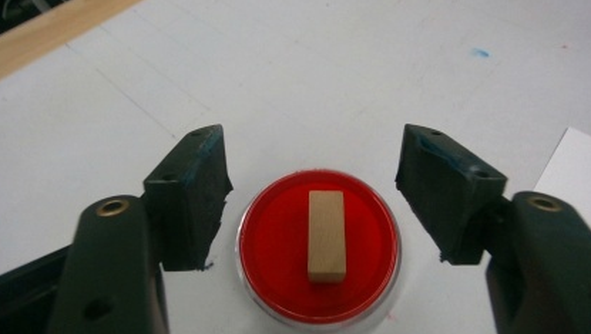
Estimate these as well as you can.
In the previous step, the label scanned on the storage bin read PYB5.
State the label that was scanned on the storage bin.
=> The label scanned on the storage bin was PYB5.
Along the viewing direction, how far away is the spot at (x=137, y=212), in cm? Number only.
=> 7.1
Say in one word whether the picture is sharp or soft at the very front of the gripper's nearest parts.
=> Soft
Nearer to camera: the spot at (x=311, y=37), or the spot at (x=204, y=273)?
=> spot at (x=204, y=273)
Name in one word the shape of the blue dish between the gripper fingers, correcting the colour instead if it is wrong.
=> Red
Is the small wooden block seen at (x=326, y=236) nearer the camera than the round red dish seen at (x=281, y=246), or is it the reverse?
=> small wooden block
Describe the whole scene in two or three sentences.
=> Two dark gripper fingers reach in from the left and right over a white work surface with a few faint lines and marks. Between them is a round red dish with a clear rim, holding a small tan wooden block. A strip of wood runs across the top left corner and a white sheet shows at the right edge.
